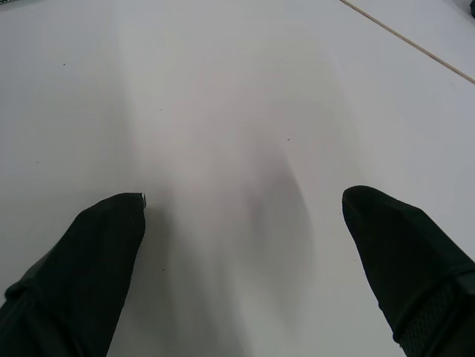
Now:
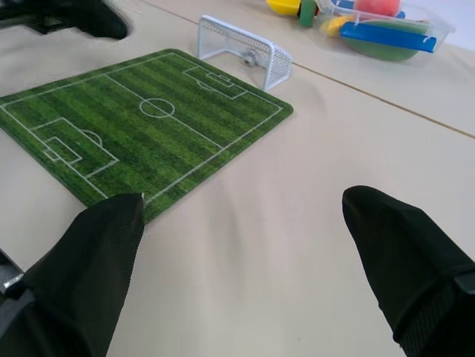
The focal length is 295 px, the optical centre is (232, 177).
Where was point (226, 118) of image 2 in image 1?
out of view
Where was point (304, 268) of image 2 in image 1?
hidden
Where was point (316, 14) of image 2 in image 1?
out of view
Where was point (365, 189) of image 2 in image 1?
on the gripper
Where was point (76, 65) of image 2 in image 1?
out of view
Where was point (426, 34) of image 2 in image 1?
out of view
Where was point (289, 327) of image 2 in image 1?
out of view
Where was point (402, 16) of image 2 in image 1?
out of view
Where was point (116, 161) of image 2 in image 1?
out of view
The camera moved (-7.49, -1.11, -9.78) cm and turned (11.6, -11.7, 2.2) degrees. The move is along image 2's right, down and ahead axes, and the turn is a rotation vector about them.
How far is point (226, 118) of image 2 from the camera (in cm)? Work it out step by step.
Same point in image 1: out of view, so can't triangulate
Estimated depth: about 31.6 cm
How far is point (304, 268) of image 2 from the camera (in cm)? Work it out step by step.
Same point in image 1: hidden, so can't triangulate
Estimated depth: about 19.9 cm
